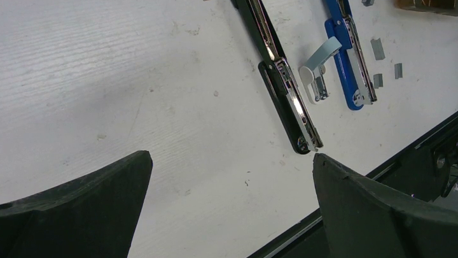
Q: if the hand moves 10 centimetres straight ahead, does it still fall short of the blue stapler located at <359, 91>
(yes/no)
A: Yes
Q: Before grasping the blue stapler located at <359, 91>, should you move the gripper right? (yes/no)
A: Yes
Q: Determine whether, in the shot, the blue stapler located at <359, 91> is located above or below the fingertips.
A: Above
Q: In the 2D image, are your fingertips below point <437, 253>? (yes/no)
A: No
